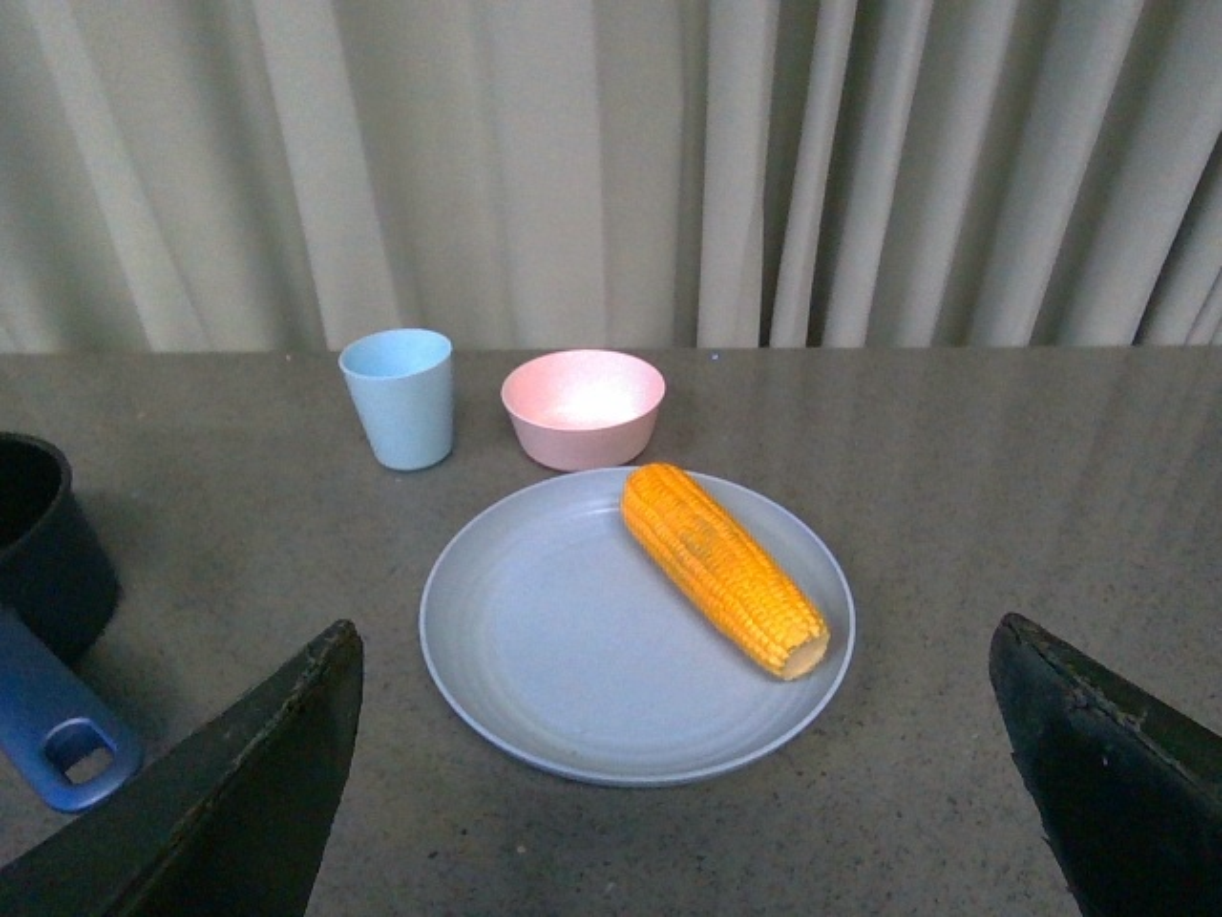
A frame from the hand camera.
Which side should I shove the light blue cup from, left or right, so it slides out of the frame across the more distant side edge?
Left.
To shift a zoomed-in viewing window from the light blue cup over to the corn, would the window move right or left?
Right.
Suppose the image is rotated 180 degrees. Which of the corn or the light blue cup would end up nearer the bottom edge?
The light blue cup.
